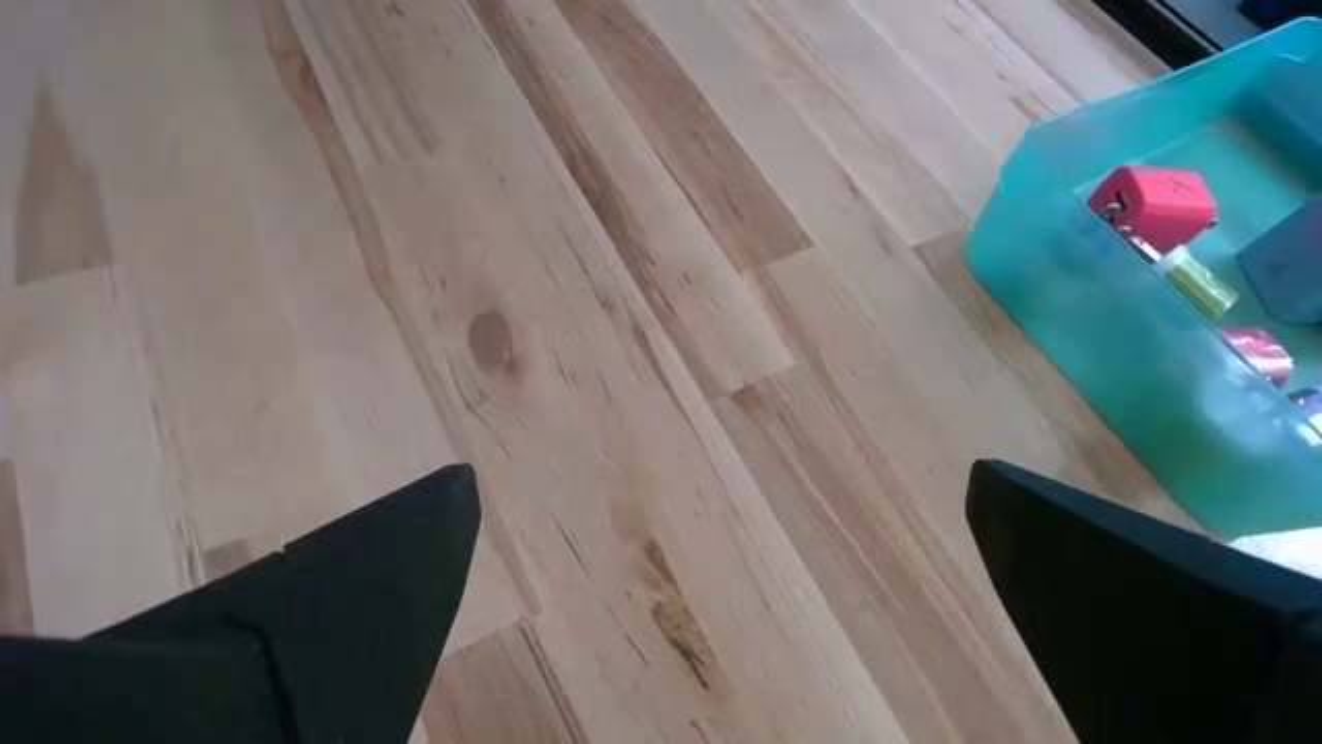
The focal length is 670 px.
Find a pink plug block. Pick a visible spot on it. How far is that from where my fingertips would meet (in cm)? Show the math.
Where the fingertips would meet: pixel (739, 485), depth: about 10.9 cm
Pink plug block: pixel (1153, 203), depth: about 31.2 cm
Ahead = object depth - fingertip depth = 31.2 - 10.9 = 20.3 cm
Right of the fingertips: about 21.5 cm
Down from the fingertips: about -9.8 cm
Distance = sqrt(ahead^2 + right^2 + down^2) = sqrt(20.3^2 + 21.5^2 + (-9.8)^2) = 31.2 cm
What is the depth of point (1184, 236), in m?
0.32
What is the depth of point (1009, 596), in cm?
9.6
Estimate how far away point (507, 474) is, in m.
0.24
